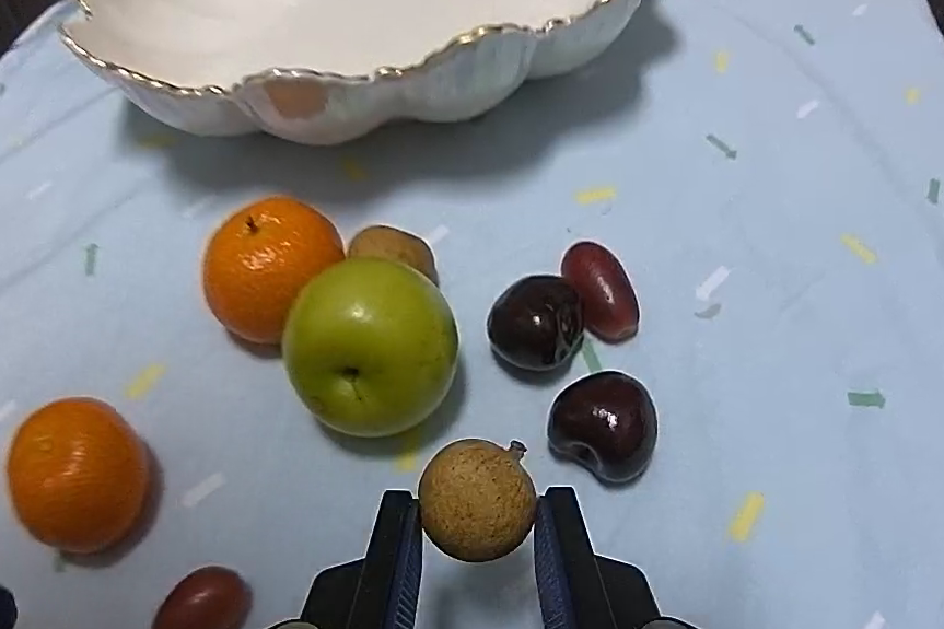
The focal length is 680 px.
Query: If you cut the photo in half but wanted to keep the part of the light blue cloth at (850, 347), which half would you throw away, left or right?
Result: left
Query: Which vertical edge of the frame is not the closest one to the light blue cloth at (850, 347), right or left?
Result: left
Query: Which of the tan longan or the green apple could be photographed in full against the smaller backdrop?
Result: the tan longan
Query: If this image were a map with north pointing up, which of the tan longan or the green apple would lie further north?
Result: the green apple
